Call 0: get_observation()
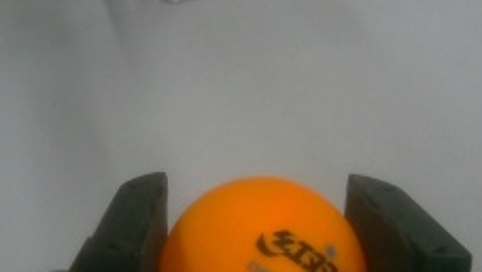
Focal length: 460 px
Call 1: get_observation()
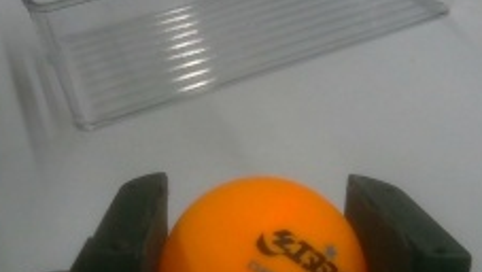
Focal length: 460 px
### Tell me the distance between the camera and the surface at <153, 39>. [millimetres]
238 millimetres

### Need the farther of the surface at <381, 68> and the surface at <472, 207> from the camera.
the surface at <381, 68>

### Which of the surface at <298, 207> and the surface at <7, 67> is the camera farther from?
the surface at <7, 67>

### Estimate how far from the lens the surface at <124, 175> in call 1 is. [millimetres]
222 millimetres

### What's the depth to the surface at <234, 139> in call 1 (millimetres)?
240 millimetres

